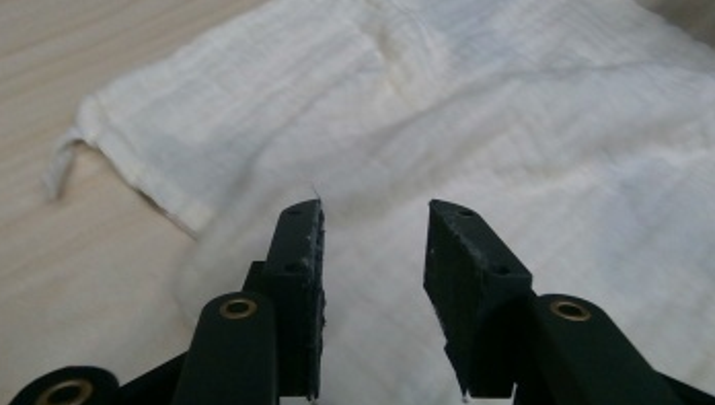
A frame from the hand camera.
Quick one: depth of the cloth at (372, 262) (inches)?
Approximately 6.6 inches.
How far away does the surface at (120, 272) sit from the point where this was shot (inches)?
Approximately 6.0 inches.
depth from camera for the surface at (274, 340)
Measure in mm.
Approximately 63 millimeters.
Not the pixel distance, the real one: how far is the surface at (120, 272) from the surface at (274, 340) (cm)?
Approximately 11.4 centimeters.
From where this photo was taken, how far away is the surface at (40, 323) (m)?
Approximately 0.140 meters.
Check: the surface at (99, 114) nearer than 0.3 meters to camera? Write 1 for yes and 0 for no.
1
